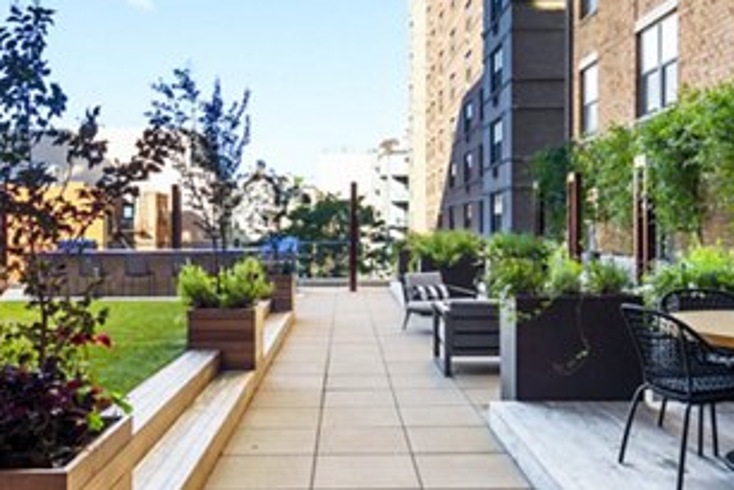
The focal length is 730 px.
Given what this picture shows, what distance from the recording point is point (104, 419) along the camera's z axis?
2.49 metres

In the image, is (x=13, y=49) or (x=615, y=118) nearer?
(x=13, y=49)

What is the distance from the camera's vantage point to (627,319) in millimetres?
3859

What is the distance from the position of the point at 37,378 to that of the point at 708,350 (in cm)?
319

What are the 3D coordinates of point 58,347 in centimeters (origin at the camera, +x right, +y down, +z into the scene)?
(-104, 34, 241)

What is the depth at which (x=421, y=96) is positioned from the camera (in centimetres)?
4059

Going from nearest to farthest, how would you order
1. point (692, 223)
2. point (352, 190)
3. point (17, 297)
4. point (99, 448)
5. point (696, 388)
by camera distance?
point (99, 448)
point (696, 388)
point (692, 223)
point (17, 297)
point (352, 190)

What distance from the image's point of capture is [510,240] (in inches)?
423

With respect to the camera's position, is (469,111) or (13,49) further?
(469,111)

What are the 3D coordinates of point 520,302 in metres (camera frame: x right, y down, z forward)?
(1.02, 0.38, 5.04)

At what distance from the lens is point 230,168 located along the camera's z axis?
7.40 meters

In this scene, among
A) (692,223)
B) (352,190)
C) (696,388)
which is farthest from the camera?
(352,190)

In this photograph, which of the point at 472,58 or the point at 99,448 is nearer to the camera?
the point at 99,448

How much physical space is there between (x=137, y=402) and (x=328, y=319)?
6221 mm

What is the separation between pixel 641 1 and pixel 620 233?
3.53 metres

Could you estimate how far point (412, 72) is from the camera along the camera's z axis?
46952 millimetres

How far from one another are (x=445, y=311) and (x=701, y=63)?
521 cm

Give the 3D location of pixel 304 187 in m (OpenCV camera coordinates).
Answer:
(-0.99, -0.91, 11.44)

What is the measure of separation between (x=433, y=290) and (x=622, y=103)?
517 cm

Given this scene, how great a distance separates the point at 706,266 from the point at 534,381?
1579 millimetres

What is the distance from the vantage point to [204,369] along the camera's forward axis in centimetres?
548

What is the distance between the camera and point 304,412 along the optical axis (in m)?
5.38

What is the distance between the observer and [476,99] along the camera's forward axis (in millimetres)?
23810
